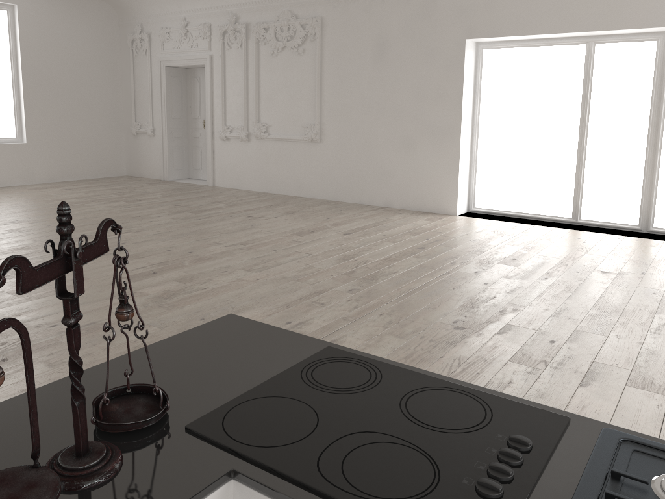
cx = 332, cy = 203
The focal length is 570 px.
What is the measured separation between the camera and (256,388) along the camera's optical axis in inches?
51.8

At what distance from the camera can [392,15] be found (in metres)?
8.93

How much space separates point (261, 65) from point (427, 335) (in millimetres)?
7681

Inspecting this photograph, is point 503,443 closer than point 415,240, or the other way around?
point 503,443

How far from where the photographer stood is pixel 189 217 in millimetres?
8230

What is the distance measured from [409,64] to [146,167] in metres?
6.78

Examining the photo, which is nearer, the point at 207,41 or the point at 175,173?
the point at 207,41

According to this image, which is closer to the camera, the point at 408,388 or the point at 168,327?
the point at 408,388

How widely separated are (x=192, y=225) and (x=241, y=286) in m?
2.85

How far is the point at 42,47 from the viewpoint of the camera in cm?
1140

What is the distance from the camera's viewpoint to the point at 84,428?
1.02m

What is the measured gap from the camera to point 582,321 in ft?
14.1

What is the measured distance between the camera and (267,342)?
159 cm

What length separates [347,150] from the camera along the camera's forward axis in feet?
31.8

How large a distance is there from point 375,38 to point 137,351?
8285 millimetres

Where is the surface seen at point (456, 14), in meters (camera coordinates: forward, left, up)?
(8.34, -1.80, 2.74)

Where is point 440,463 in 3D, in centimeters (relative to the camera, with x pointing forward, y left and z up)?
(104, -20, -47)

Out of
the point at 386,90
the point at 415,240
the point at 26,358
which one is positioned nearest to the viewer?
the point at 26,358

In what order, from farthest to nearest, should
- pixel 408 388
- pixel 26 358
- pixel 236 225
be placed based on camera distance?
pixel 236 225
pixel 408 388
pixel 26 358

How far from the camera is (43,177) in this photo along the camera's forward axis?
11.7 metres

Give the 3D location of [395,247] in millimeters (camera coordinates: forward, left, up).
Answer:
(6566, -724, -507)

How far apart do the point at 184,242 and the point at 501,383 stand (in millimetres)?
4352

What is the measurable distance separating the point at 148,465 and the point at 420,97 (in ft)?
27.0
